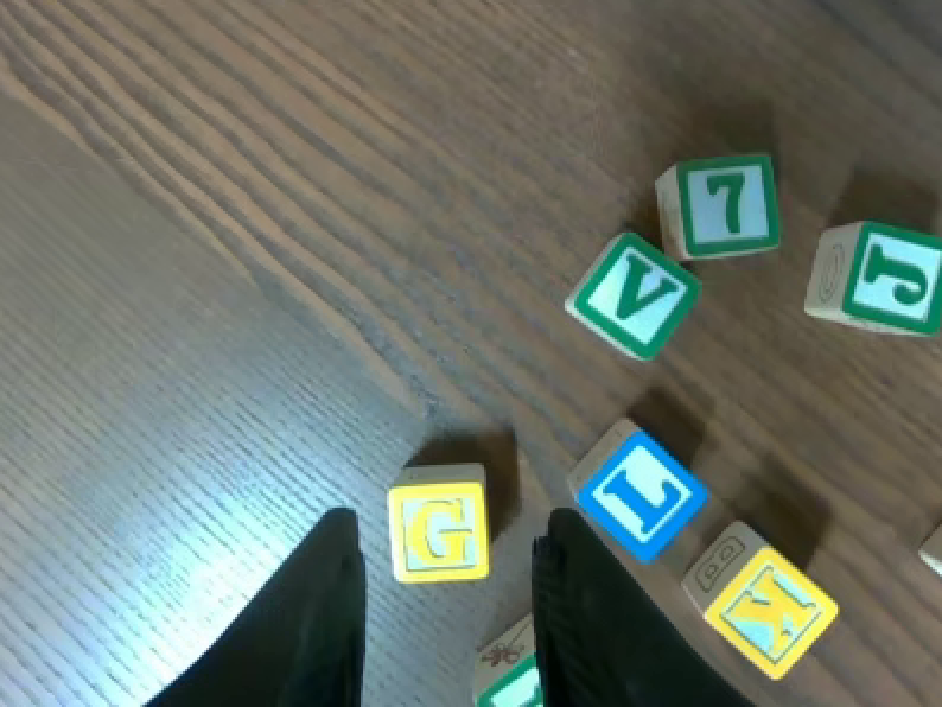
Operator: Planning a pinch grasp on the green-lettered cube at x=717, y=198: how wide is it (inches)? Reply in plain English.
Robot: A grasp on the green-lettered cube at x=717, y=198 requires a jaw opening of about 1.4 inches.
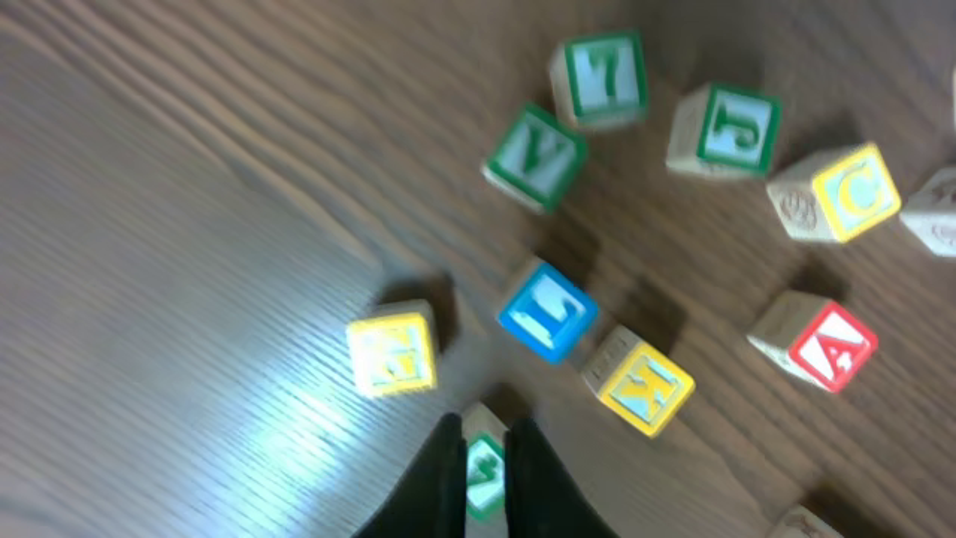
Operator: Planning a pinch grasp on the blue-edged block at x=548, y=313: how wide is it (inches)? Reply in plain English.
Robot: A grasp on the blue-edged block at x=548, y=313 requires a jaw opening of about 1.3 inches.
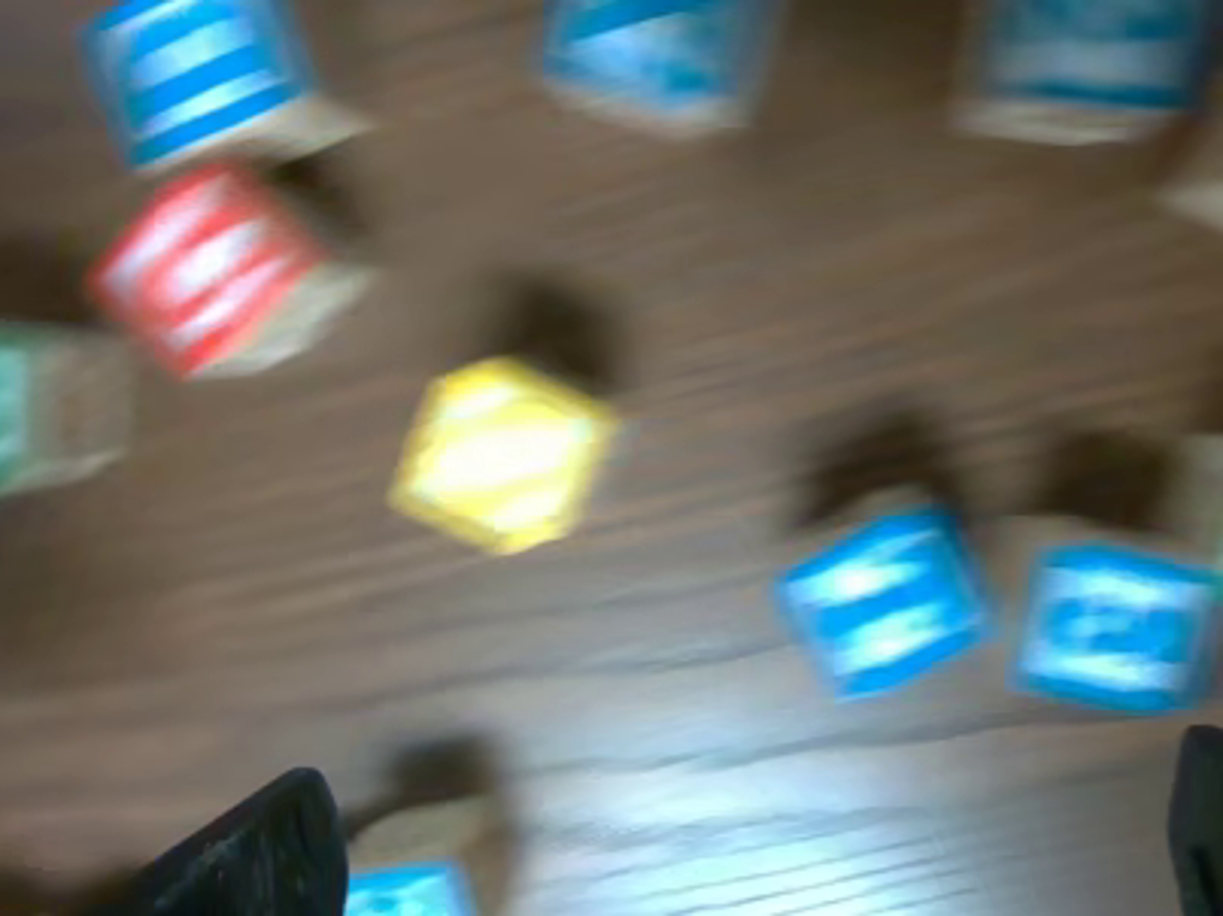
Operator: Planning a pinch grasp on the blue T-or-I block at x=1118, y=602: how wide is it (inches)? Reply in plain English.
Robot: A grasp on the blue T-or-I block at x=1118, y=602 requires a jaw opening of about 1.4 inches.
